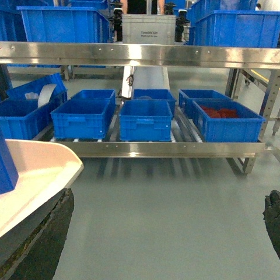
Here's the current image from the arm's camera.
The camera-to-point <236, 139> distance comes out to 1.389 metres.
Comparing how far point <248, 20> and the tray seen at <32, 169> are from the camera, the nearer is the tray seen at <32, 169>.
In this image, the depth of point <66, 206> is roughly 0.092 metres.
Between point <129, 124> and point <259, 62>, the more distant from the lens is point <129, 124>.
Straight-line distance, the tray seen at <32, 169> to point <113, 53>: 0.929 metres.
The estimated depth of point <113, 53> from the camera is 1.124 metres.
